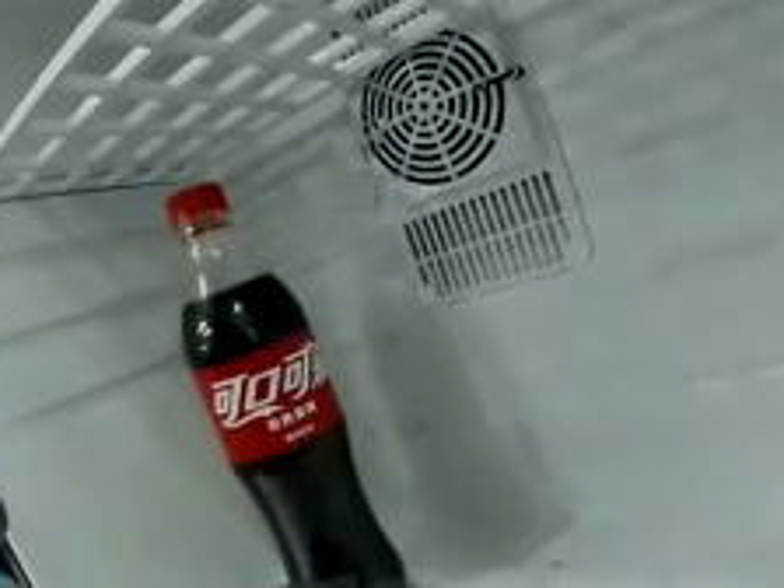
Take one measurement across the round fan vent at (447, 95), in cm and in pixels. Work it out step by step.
True size ~ 8.0 cm
Edges: (380, 163), (489, 54)
Size in pixels = sqrt((489 - 380)**2 + (163 - 54)**2) = 154 px
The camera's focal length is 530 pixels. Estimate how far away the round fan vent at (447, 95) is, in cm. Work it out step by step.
Depth = focal length * true size / size in pixels = 530 * 8.0 / 154 = 27.5 cm
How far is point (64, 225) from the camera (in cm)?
26.8
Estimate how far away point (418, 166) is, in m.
0.273
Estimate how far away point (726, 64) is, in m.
0.193
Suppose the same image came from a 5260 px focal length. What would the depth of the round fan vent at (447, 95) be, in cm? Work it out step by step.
Depth = focal length * true size / size in pixels = 5260 * 8.0 / 154 = 273.2 cm
